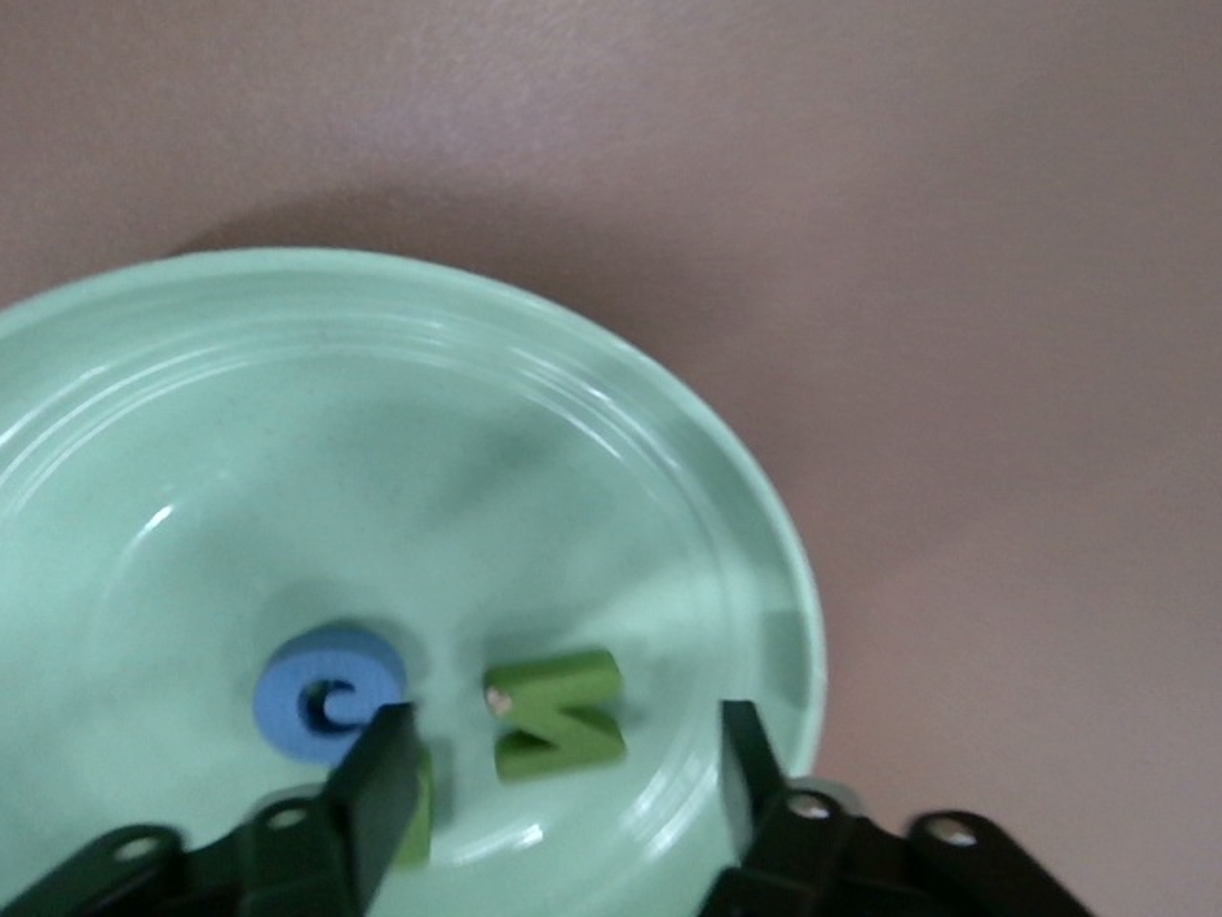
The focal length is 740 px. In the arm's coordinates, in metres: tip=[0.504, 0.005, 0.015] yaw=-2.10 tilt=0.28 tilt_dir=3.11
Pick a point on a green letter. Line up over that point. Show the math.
Green letter: pixel (554, 713)
Where the gripper would land: (563, 710)
Error right in the image ≈ -0.002 m
Error up in the image ≈ 0.000 m
Image right, in the arm's axes = (cos(yaw), sin(yaw)) = (cos(-2.10), sin(-2.10)) = (-0.505, -0.863)
Image up, in the arm's axes = (-sin(yaw), cos(yaw)) = (0.863, -0.505)
Move = error right * image right + error up * image up = -0.002 * (-0.505, -0.863) + 0.000 * (0.863, -0.505) = (0.001, 0.002) m
Target = tip + move = (0.504, 0.005) + (0.001, 0.002) = (0.505, 0.007) m
Length of the move = sqrt(0.001^2 + 0.002^2) = 0.002 m
Lined up to begin with (within 0.02 m)? 0.002 < 0.02, so yes
